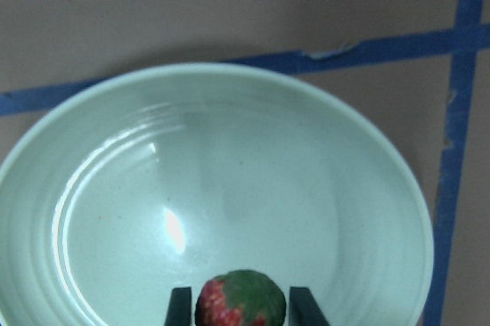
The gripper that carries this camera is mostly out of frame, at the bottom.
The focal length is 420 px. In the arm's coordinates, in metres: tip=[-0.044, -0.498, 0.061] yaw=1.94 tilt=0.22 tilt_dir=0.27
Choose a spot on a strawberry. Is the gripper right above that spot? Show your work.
Strawberry: pixel (241, 306)
Going straight down, the gripper lands at: (242, 313)
Gap right in the picture ≈ 0.000 m
Gap up in the picture ≈ 0.012 m
Picture right, in the arm's axes = (cos(yaw), sin(yaw)) = (cos(1.94), sin(1.94)) = (-0.361, 0.933)
Picture up, in the arm's axes = (-sin(yaw), cos(yaw)) = (-0.933, -0.361)
Move = gap right * picture right + gap up * picture up = 0.000 * (-0.361, 0.933) + 0.012 * (-0.933, -0.361) = (-0.011, -0.004) m
New position = tip + move = (-0.044, -0.498) + (-0.011, -0.004) = (-0.055, -0.502) m
Distance to move = sqrt((-0.011)^2 + (-0.004)^2) = 0.012 m
Lined up (within 0.02 m)? 0.012 < 0.02, so yes
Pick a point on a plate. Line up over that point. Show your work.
Plate: pixel (182, 174)
Going straight down, the gripper lands at: (242, 313)
Gap right in the picture ≈ -0.025 m
Gap up in the picture ≈ 0.040 m
Picture right, in the arm's axes = (cos(yaw), sin(yaw)) = (cos(1.94), sin(1.94)) = (-0.361, 0.933)
Picture up, in the arm's axes = (-sin(yaw), cos(yaw)) = (-0.933, -0.361)
Move = gap right * picture right + gap up * picture up = -0.025 * (-0.361, 0.933) + 0.040 * (-0.933, -0.361) = (-0.028, -0.038) m
New position = tip + move = (-0.044, -0.498) + (-0.028, -0.038) = (-0.072, -0.536) m
Distance to move = sqrt((-0.028)^2 + (-0.038)^2) = 0.047 m
Lined up to begin with (within 0.02 m)? 0.047 >= 0.02, so no
